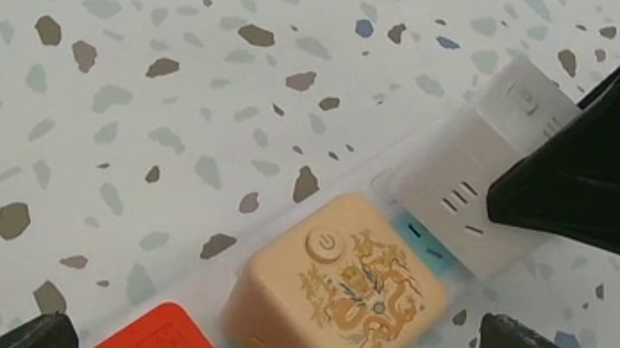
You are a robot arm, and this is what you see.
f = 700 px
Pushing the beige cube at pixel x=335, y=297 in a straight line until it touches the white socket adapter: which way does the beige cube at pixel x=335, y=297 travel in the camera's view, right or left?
right

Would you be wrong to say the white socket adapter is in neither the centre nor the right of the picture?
yes

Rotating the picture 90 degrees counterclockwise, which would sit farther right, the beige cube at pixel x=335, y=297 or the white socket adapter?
the beige cube

